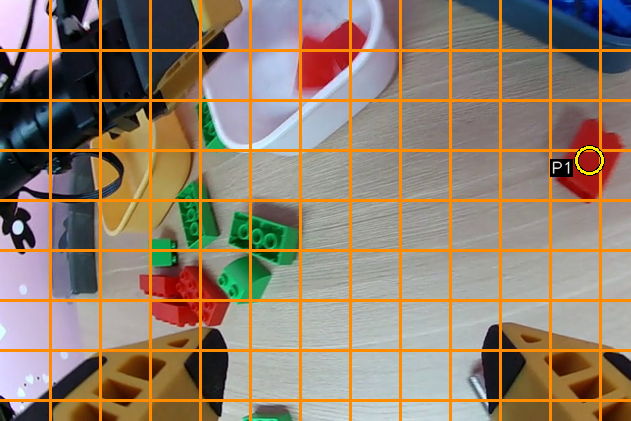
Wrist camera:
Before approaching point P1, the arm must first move 13.9 cm to the right and 1.3 cm up.
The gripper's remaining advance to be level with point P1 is 9.8 cm.
